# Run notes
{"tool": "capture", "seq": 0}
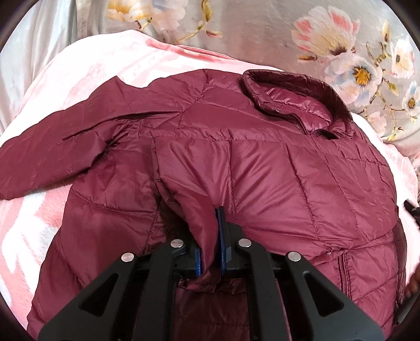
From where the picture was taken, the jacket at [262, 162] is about 5.6 inches away.
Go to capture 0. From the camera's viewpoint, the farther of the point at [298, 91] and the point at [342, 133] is the point at [298, 91].
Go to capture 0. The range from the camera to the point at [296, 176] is 5.3 inches.
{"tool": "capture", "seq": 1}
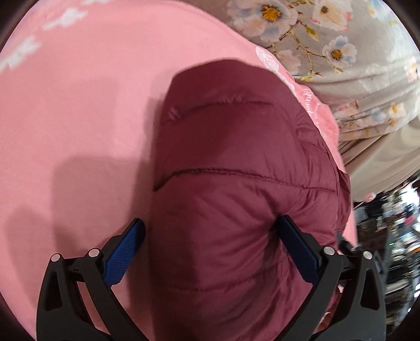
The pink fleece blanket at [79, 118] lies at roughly 4.2 inches from the camera.
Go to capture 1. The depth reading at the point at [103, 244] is 3.4 inches.
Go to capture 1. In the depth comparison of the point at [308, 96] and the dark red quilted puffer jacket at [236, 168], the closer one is the dark red quilted puffer jacket at [236, 168].
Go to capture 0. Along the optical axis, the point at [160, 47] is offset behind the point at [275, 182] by 8.5 inches.
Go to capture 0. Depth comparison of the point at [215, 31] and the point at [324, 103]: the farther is the point at [215, 31].
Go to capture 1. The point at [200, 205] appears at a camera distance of 3.3 inches.
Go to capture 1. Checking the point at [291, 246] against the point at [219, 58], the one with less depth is the point at [291, 246].
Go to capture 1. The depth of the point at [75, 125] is 4.0 inches.
